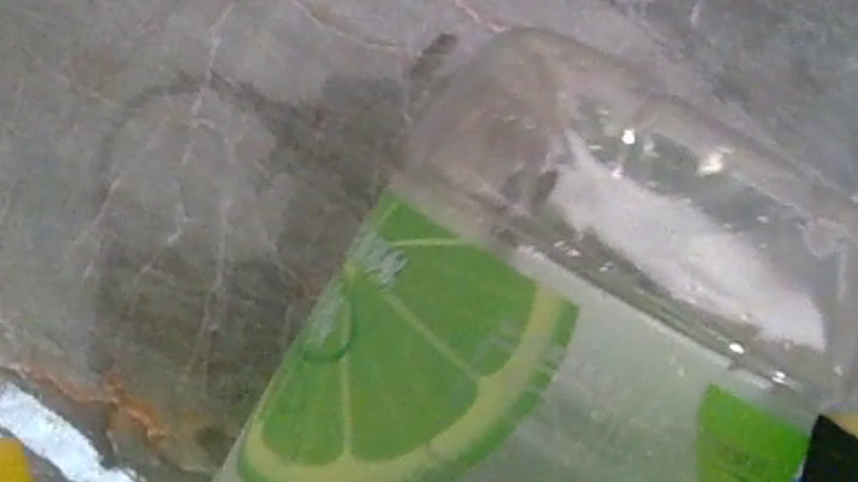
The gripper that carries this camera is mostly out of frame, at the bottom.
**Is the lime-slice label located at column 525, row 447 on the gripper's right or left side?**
Looks like right.

